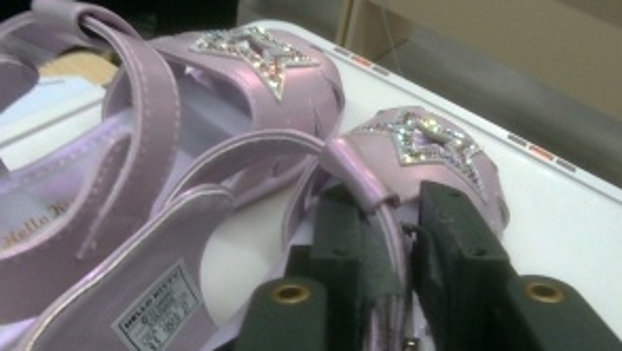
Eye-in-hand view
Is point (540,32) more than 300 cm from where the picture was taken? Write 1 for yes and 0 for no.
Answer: 0
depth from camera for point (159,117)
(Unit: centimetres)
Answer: roughly 10.7 cm
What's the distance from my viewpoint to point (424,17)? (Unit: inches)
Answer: roughly 58.3 in
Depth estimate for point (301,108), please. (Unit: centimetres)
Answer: roughly 16.9 cm
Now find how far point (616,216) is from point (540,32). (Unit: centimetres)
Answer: roughly 127.7 cm
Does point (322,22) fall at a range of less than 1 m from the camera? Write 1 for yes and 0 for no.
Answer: 0
